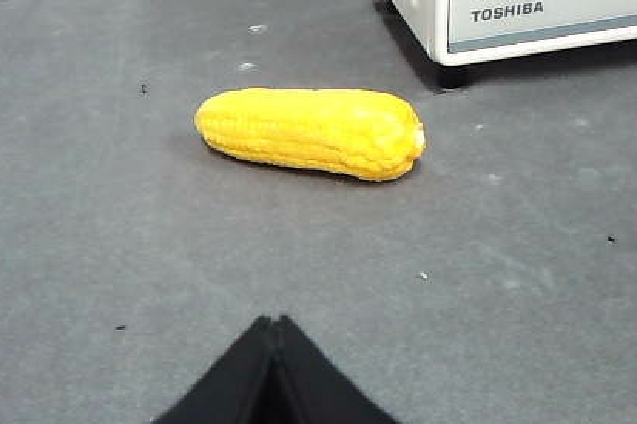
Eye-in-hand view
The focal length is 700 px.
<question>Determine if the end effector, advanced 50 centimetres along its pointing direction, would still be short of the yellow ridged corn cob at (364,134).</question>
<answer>No.</answer>
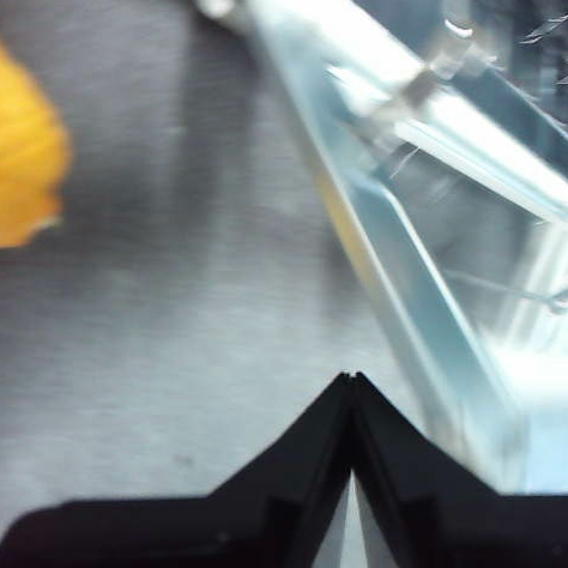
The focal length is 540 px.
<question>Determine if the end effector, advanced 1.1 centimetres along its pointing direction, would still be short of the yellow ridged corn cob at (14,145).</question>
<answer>Yes.</answer>
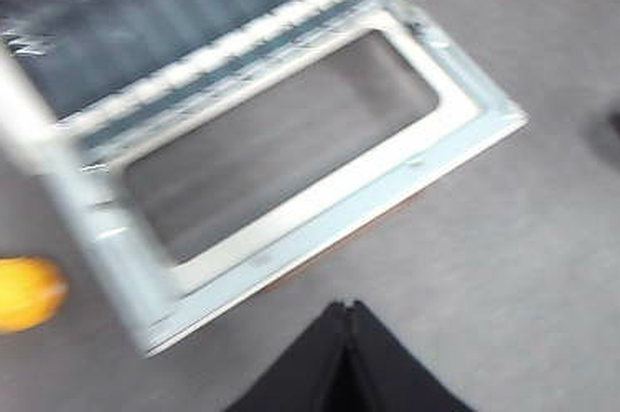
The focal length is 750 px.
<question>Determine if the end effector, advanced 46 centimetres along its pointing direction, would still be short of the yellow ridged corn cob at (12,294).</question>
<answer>No.</answer>
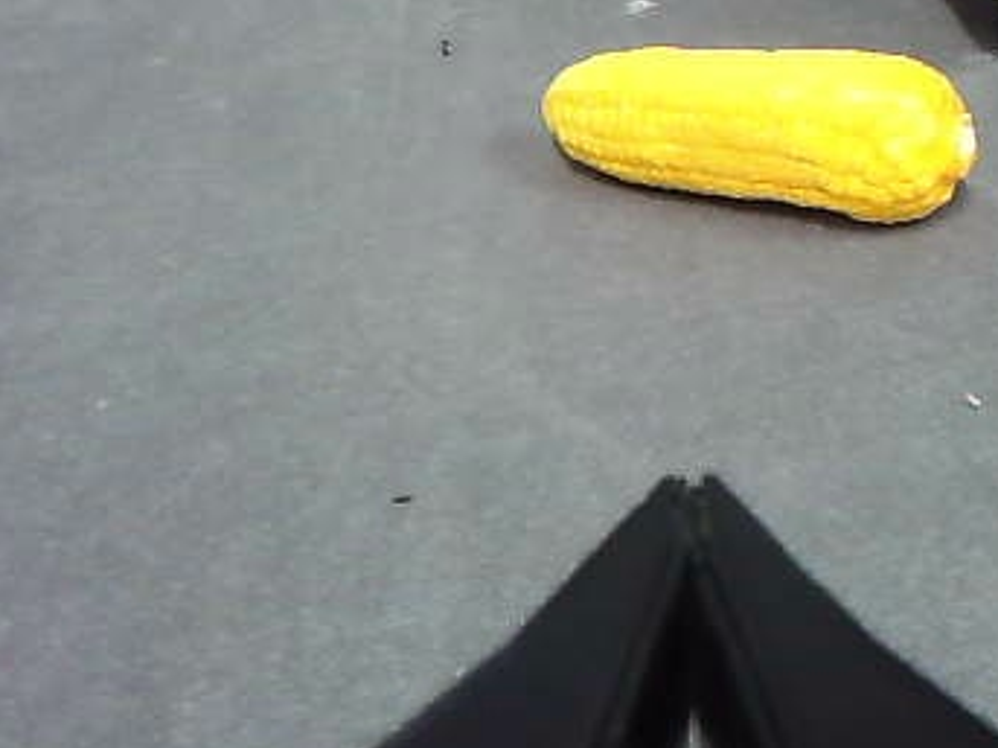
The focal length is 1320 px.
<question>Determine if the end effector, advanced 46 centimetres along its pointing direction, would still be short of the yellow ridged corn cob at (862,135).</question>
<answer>No.</answer>
